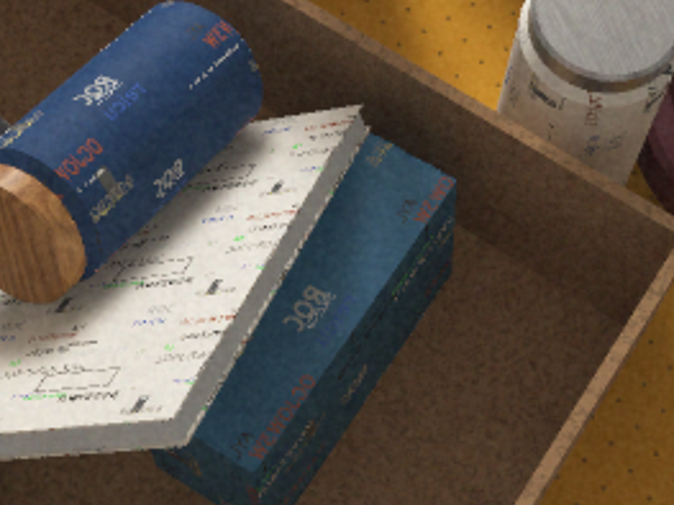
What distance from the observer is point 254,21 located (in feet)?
2.66

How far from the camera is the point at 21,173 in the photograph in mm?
682

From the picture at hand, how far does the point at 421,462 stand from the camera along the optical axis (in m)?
0.82

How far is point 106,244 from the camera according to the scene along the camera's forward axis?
69.9 cm

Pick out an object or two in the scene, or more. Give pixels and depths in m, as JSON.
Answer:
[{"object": "book", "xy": [124, 321], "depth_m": 0.679}]

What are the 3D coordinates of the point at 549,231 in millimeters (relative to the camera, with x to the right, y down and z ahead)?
(97, -9, 811)

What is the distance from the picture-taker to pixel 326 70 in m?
0.81

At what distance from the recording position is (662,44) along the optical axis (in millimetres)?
735

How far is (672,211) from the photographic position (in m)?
0.87

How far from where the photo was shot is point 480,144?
2.556ft
